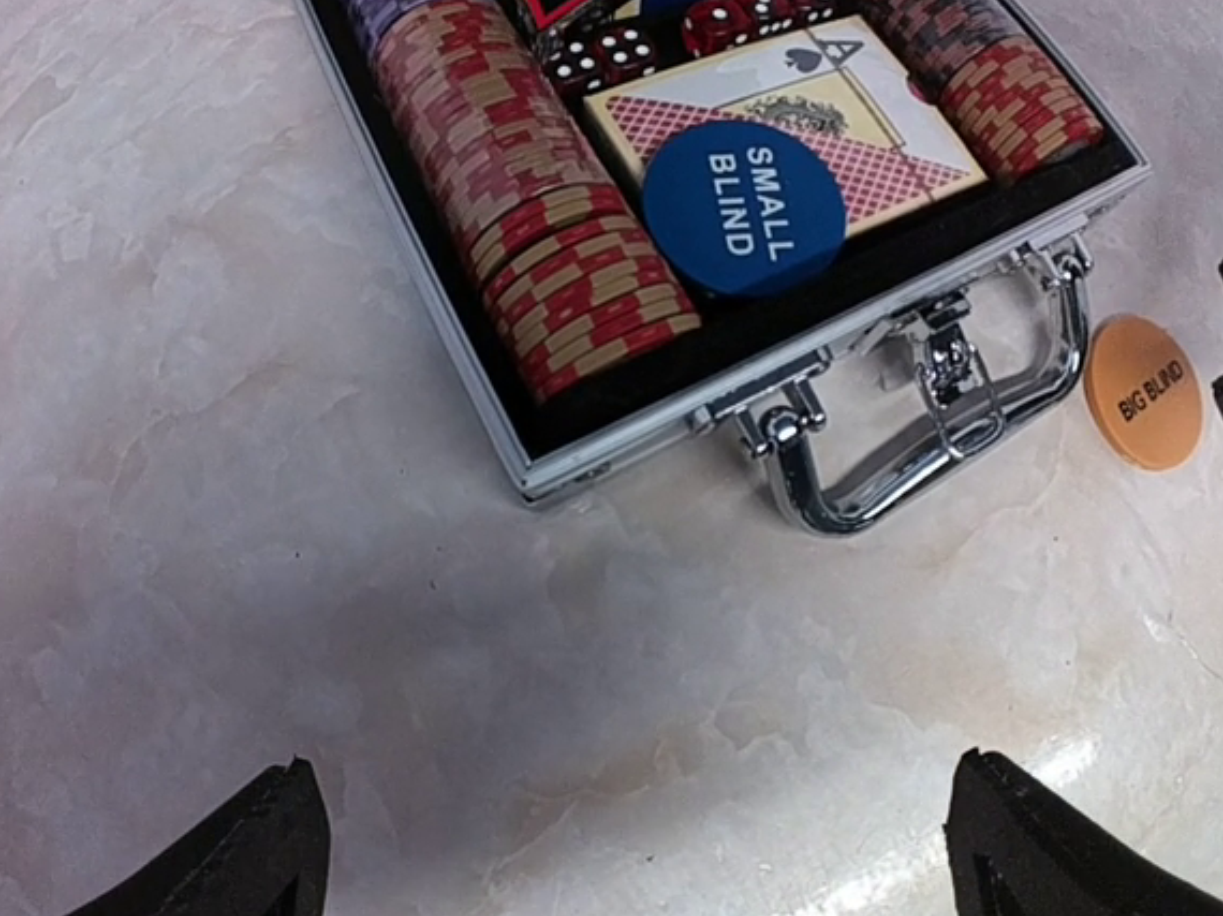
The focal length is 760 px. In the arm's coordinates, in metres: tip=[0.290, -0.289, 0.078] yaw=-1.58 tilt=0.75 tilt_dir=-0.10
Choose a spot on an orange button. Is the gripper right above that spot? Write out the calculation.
Orange button: pixel (1144, 397)
Where the gripper would land: (607, 750)
Gap right in the picture ≈ 0.164 m
Gap up in the picture ≈ 0.086 m
Picture right, in the arm's axes = (cos(yaw), sin(yaw)) = (cos(-1.58), sin(-1.58)) = (-0.009, -1.000)
Picture up, in the arm's axes = (-sin(yaw), cos(yaw)) = (1.000, -0.009)
Move = gap right · picture right + gap up · picture up = 0.164 · (-0.009, -1.000) + 0.086 · (1.000, -0.009) = (0.085, -0.165) m
Goal = tip + move = (0.290, -0.289) + (0.085, -0.165) = (0.375, -0.454) m
Length of the move = √(0.085² + (-0.165)²) = 0.186 m
Lined up (within 0.02 m)? 0.186 ≥ 0.02, so no
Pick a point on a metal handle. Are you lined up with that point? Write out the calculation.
Metal handle: pixel (973, 408)
Where the gripper would land: (607, 750)
Gap right in the picture ≈ 0.090 m
Gap up in the picture ≈ 0.076 m
Picture right, in the arm's axes = (cos(yaw), sin(yaw)) = (cos(-1.58), sin(-1.58)) = (-0.009, -1.000)
Picture up, in the arm's axes = (-sin(yaw), cos(yaw)) = (1.000, -0.009)
Move = gap right · picture right + gap up · picture up = 0.090 · (-0.009, -1.000) + 0.076 · (1.000, -0.009) = (0.075, -0.091) m
Goal = tip + move = (0.290, -0.289) + (0.075, -0.091) = (0.365, -0.380) m
Length of the move = √(0.075² + (-0.091)²) = 0.118 m
Lined up (within 0.02 m)? 0.118 ≥ 0.02, so no
